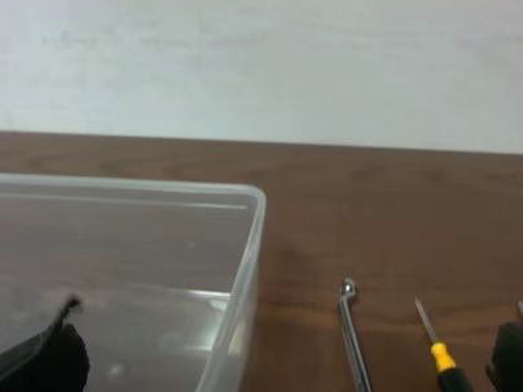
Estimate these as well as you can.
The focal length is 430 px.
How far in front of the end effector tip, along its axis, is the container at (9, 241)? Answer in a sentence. It's 23.9 cm.
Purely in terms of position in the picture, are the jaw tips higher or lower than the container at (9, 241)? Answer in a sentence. The jaw tips are lower in the picture.
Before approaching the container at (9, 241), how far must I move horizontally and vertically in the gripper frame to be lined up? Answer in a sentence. The alignment correction needed for the container at (9, 241) in the gripper frame is 23.5 cm to the left and 10.8 cm down.
